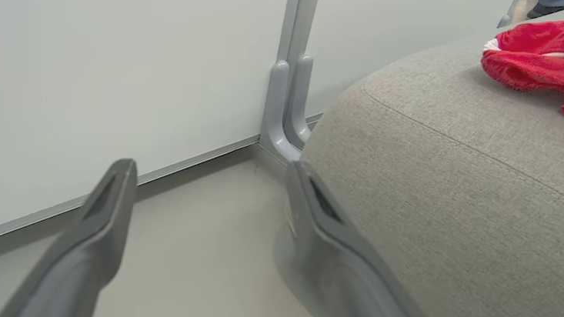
3D dist the surface at x=191, y=206 to the seat at x=478, y=211 = 0.468 m
3D dist the surface at x=348, y=33 to the surface at x=376, y=65 = 0.176 m
3D dist the surface at x=482, y=247 to the surface at x=43, y=166 = 0.518 m
3D dist the surface at x=403, y=46 to the surface at x=313, y=237 = 1.012 m
depth at the seat at x=478, y=211 = 0.366 m
camera depth of the surface at x=348, y=33 = 0.821 m
range to the surface at x=191, y=206 = 0.690 m
